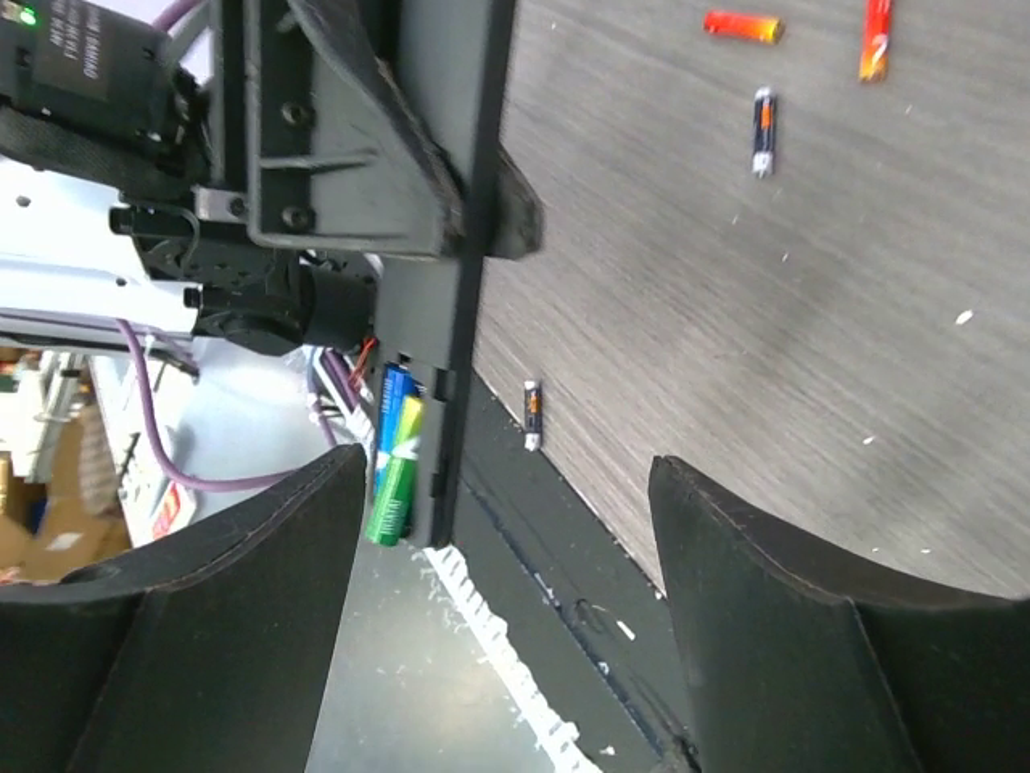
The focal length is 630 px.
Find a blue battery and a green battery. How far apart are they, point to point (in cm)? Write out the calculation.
Blue battery: pixel (398, 382), depth ≈ 17.7 cm
Green battery: pixel (391, 508), depth ≈ 17.6 cm
Gap across the image ≈ 3.5 cm
Depth gap = 17.7 - 17.6 = 0.1 cm
Distance = √(gap across the image² + depth gap²) = √(3.5² + 0.1²) = 3.5 cm
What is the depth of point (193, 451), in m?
0.745
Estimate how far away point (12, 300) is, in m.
0.354
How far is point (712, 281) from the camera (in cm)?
32.8
